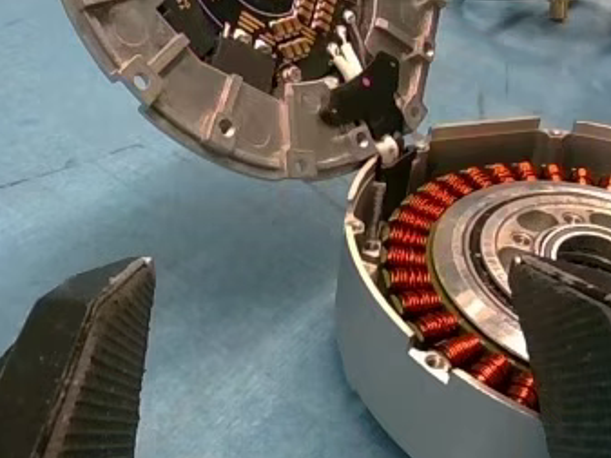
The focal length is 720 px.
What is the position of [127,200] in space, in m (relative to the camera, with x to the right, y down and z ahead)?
(-0.045, -0.007, 0.179)

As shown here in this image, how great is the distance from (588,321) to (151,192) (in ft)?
0.40

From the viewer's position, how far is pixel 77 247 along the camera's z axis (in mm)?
162

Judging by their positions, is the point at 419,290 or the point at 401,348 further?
the point at 419,290

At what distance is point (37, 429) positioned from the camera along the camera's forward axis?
65 millimetres

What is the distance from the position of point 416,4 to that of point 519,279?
78 millimetres

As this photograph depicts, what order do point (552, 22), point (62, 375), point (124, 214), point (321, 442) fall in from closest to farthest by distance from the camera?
point (62, 375) < point (321, 442) < point (124, 214) < point (552, 22)

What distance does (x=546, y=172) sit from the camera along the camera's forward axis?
161mm

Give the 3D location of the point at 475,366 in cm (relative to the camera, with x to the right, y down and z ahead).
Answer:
(2.6, 2.2, 11.3)

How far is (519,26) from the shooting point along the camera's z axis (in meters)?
0.31

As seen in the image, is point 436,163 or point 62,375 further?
point 436,163

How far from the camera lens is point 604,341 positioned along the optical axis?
0.08 meters

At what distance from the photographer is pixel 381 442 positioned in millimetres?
128

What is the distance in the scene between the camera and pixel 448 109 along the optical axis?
24.0 centimetres

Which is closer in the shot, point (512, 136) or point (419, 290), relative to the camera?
point (419, 290)

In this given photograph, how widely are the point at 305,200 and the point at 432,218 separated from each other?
0.05 m

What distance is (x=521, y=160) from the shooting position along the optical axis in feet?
0.54

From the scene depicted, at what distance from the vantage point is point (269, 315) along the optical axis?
151mm

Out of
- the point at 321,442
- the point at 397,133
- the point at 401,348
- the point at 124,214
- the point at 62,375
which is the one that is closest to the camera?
the point at 62,375

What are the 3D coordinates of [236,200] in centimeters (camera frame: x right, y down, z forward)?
(-1.8, -0.7, 18.4)

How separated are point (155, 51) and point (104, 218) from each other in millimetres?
62

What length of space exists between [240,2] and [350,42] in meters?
0.03
